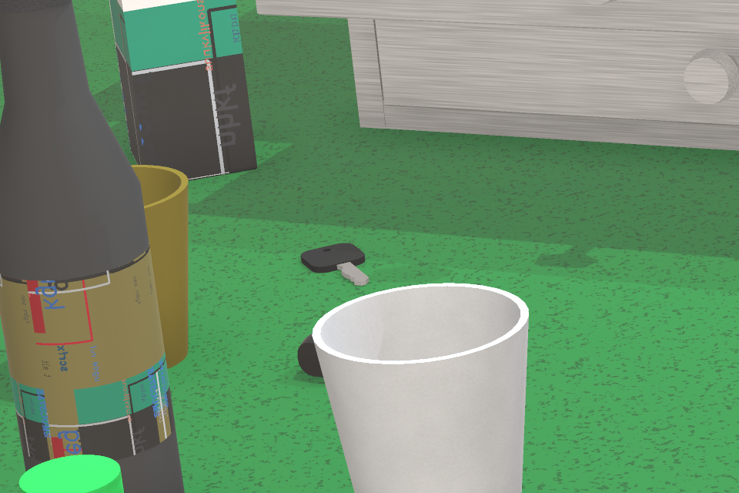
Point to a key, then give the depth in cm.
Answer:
(337,261), 146.1 cm

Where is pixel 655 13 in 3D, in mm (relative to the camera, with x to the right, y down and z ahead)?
(132, -107, 1416)

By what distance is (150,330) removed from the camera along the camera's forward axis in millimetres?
1167

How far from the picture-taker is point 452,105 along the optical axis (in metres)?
1.623

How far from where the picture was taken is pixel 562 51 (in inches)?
62.13

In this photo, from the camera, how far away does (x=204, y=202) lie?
157.8 centimetres

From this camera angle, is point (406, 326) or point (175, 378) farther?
point (175, 378)

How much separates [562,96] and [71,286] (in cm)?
50.1

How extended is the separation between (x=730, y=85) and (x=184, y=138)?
0.292 meters

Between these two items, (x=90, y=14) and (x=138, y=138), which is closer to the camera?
(x=138, y=138)

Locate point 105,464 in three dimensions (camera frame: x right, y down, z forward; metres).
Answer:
(-0.078, 0.064, 0.908)

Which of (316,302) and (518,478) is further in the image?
(316,302)

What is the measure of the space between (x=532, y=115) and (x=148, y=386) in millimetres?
492

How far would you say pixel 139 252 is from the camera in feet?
3.796

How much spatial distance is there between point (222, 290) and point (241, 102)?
0.184m

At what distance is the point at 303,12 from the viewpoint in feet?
4.960

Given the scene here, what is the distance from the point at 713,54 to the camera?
59.40 inches

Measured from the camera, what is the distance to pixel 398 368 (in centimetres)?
109.0
